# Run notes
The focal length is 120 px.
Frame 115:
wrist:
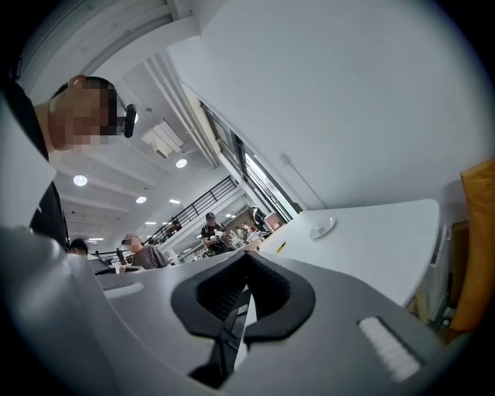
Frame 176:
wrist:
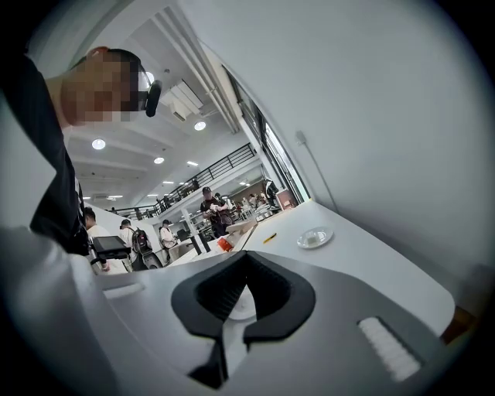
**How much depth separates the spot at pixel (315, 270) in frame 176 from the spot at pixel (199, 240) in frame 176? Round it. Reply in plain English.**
My estimate is 0.9 meters.

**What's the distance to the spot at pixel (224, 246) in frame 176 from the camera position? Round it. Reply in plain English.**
I'd say 1.0 meters.

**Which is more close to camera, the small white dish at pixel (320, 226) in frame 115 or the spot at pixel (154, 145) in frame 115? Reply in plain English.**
The small white dish at pixel (320, 226) in frame 115, I think.

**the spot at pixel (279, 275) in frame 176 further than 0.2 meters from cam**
Nope.

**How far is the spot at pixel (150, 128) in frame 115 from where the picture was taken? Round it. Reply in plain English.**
The spot at pixel (150, 128) in frame 115 sits about 3.1 meters away.

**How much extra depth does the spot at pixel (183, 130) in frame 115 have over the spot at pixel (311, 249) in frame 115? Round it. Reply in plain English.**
Around 3.7 meters deeper.

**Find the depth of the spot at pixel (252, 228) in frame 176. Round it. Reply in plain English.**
Approximately 1.1 meters.

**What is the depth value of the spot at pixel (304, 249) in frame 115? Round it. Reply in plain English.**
0.5 meters.

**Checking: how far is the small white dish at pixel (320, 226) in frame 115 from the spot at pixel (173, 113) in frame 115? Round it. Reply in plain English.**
Roughly 5.3 meters.

